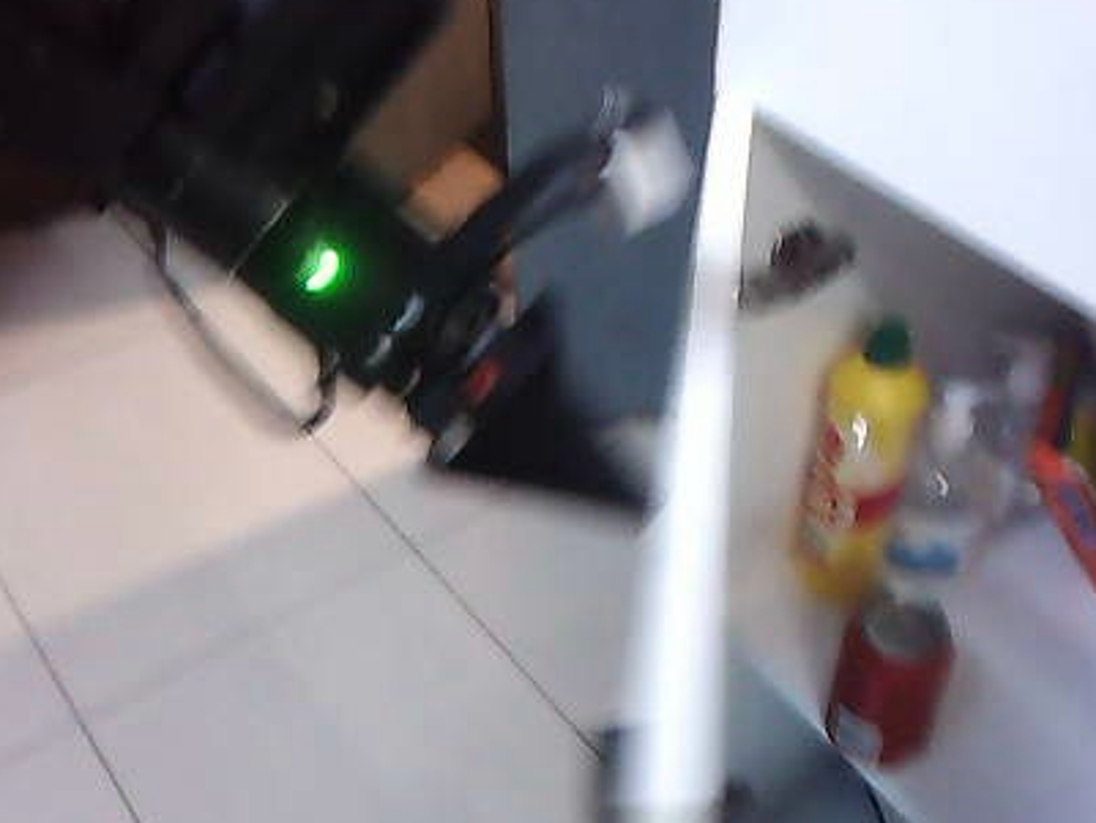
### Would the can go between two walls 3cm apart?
no

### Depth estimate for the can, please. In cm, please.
71.6cm

